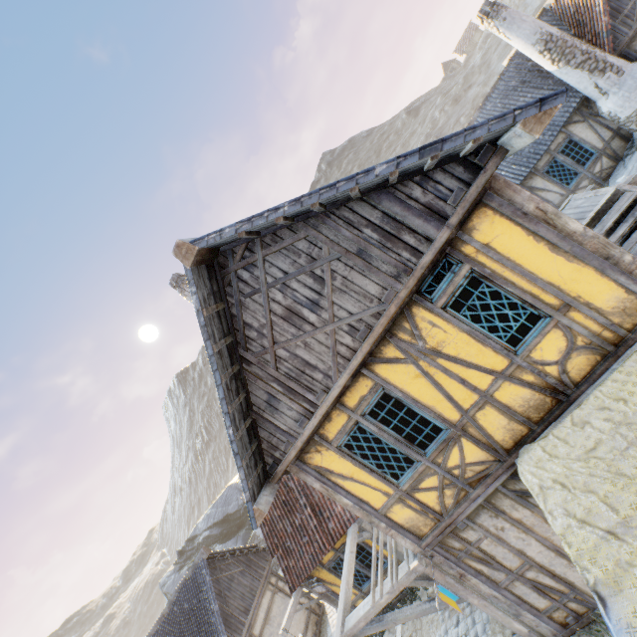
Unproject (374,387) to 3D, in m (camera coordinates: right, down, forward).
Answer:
(0.93, 1.14, 5.25)

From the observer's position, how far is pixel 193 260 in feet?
14.3

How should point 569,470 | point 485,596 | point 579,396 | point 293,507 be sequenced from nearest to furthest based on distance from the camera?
point 569,470 → point 579,396 → point 485,596 → point 293,507

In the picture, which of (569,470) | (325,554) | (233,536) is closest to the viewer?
(569,470)

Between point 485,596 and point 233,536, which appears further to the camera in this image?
point 233,536

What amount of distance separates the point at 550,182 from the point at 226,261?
49.0 feet

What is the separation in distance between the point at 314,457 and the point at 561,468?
3713 mm

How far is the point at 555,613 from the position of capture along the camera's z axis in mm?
5688

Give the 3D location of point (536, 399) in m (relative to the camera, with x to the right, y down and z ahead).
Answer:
(3.30, 1.22, 4.81)

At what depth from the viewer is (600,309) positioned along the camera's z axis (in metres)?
4.34

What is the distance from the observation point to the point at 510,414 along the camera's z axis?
4.91m

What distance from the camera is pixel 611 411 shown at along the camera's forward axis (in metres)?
3.92

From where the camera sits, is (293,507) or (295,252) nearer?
(295,252)

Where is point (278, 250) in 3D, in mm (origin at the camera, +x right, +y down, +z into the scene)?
(-602, -1018, 4754)

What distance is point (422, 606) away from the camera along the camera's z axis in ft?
20.8

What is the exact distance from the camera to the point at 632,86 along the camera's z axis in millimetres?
11086

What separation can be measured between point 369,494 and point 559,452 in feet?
10.2

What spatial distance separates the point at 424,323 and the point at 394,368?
2.85 feet

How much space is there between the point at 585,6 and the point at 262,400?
18.0 metres

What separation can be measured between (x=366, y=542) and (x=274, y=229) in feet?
33.0

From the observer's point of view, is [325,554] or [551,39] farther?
[551,39]

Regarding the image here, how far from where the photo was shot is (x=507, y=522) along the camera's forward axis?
17.8ft

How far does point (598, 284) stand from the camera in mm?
4277
